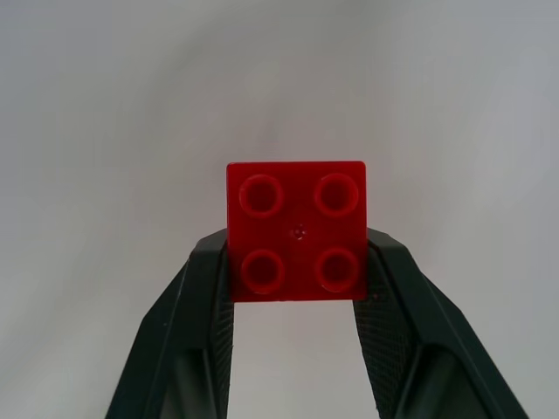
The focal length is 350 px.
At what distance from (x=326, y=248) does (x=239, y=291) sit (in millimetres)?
22

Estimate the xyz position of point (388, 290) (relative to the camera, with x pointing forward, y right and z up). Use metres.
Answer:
(0.067, 0.022, -0.016)

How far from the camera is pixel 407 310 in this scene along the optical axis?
0.062 metres

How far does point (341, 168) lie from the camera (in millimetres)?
79

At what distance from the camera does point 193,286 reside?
0.218 feet

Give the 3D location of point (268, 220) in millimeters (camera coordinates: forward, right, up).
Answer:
(79, -1, -3)

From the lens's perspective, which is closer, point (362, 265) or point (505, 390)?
point (505, 390)

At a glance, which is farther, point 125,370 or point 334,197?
point 334,197

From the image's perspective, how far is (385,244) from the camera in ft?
0.252

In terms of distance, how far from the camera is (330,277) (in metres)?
0.080

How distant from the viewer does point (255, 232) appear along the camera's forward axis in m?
0.079

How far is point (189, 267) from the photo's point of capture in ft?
0.232

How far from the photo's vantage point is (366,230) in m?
0.079

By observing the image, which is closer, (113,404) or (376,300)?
(113,404)

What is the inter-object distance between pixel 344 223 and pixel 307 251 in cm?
1.1

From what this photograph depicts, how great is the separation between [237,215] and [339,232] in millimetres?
24

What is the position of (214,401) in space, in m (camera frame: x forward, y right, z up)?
(0.065, -0.011, -0.037)

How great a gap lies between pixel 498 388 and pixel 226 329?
5.0 cm

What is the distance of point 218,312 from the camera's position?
2.60 inches

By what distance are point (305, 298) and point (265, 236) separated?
0.057 feet

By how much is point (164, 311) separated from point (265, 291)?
0.90 inches
